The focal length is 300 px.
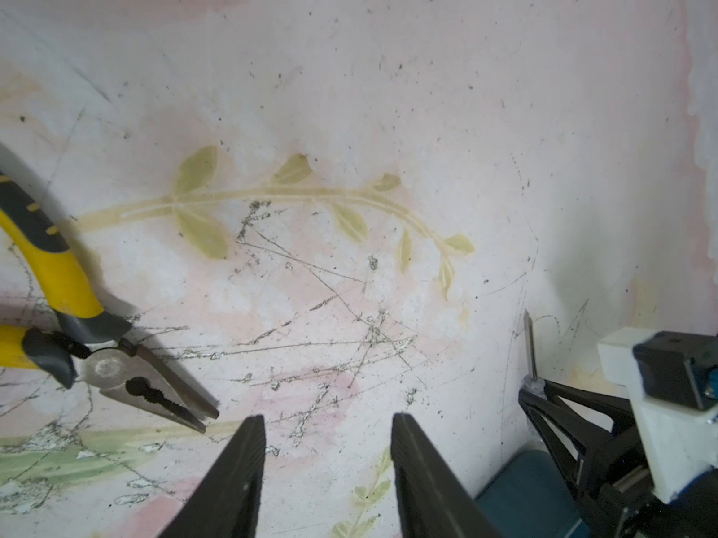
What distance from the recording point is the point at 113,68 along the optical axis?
0.354 ft

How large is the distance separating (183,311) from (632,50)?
0.366 meters

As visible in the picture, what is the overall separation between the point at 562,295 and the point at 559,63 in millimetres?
181

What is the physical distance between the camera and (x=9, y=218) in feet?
0.308

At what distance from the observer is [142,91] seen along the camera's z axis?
114 millimetres

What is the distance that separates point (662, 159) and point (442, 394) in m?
0.302

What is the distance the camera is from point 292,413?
0.190 metres

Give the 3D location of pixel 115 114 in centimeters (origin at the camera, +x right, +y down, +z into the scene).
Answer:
(-9.9, -5.9, 11.2)

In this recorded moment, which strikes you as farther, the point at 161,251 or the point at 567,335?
the point at 567,335

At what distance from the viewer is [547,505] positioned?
289 mm

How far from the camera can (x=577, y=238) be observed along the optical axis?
0.287m

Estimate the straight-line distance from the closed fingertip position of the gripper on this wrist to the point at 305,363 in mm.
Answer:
93

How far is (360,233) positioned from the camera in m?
0.180

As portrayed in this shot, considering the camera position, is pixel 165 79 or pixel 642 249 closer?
pixel 165 79

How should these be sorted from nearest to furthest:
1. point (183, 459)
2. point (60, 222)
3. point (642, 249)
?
point (60, 222) → point (183, 459) → point (642, 249)

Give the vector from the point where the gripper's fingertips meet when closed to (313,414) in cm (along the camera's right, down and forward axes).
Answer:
(-2.1, 4.1, 10.3)

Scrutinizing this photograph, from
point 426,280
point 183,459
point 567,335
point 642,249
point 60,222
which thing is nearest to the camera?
point 60,222

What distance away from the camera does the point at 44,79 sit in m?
0.099

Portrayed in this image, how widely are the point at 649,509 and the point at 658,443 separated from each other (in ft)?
0.193

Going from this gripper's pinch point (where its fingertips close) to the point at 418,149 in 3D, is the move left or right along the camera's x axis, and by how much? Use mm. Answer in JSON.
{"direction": "right", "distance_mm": 45}

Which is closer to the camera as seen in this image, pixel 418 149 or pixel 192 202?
pixel 192 202

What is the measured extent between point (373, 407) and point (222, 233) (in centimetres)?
15.6

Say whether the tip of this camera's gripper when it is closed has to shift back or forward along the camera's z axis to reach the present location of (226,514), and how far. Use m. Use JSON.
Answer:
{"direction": "back", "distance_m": 0.035}

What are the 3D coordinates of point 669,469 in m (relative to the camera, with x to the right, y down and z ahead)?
(0.186, 0.114, 0.205)

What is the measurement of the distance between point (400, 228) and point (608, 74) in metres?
0.208

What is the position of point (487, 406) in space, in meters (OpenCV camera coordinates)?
(0.115, 0.117, 0.290)

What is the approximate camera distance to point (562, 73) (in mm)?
226
